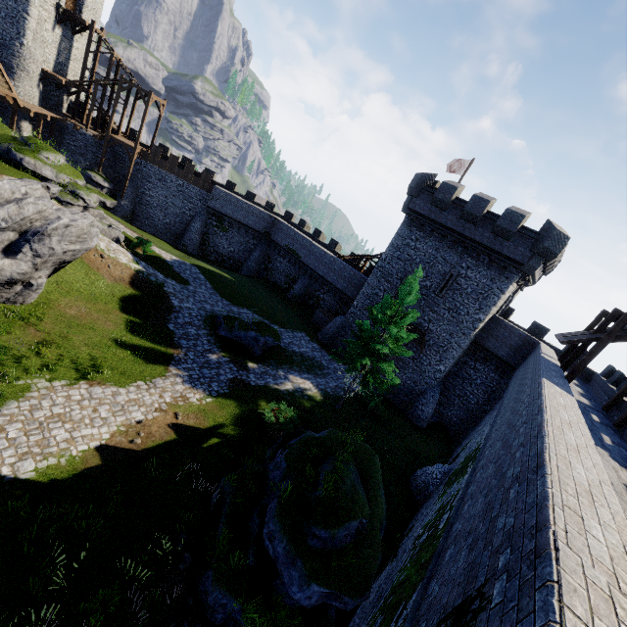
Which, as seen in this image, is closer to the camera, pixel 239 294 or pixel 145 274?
pixel 145 274

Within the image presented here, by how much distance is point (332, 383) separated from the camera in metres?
24.2

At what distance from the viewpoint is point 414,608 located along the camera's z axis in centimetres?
422

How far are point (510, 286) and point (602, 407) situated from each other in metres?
9.26

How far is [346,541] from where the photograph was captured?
1036 cm

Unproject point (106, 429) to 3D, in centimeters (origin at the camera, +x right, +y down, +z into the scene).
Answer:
(-829, 465, 1255)

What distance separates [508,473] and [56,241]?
1723cm

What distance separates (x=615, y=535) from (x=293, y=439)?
12428 millimetres

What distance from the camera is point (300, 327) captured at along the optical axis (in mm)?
30453

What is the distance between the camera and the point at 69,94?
36.2 meters

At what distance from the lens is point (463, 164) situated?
29.4m

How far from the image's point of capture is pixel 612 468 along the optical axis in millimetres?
8656

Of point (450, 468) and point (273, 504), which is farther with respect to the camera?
point (450, 468)

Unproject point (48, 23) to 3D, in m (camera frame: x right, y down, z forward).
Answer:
(-25.57, -28.03, 30.25)

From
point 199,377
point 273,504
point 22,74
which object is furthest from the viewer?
point 22,74

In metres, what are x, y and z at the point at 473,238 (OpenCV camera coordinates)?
(11.78, -5.51, 23.05)

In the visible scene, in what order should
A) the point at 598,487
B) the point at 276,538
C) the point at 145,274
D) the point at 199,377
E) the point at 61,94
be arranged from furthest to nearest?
the point at 61,94, the point at 145,274, the point at 199,377, the point at 276,538, the point at 598,487

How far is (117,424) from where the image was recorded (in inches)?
510

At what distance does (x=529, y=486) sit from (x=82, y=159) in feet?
152

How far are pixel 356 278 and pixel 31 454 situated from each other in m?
27.6

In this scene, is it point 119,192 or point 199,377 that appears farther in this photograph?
point 119,192

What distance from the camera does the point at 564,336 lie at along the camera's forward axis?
47.4 feet

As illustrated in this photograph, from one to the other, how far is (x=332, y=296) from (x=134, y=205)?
26.8 m
